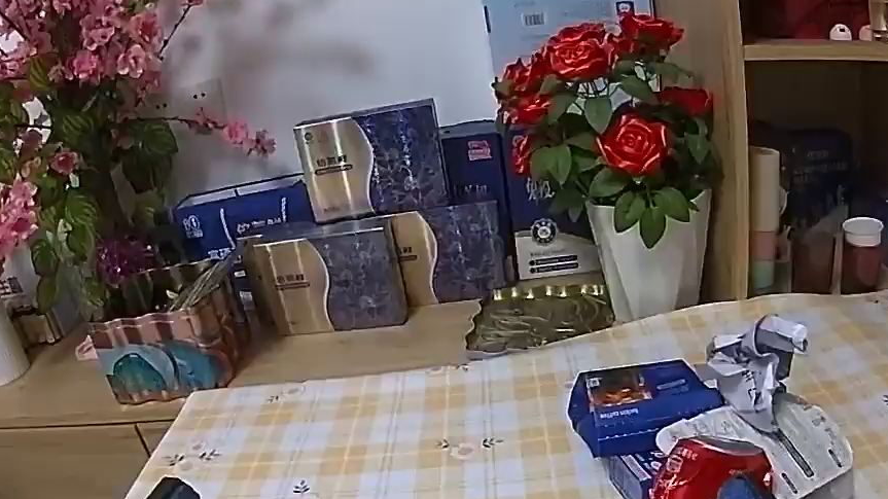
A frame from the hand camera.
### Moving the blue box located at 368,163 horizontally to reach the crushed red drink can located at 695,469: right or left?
right

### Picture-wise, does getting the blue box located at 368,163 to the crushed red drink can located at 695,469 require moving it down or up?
down

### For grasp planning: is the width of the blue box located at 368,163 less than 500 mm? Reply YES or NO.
YES

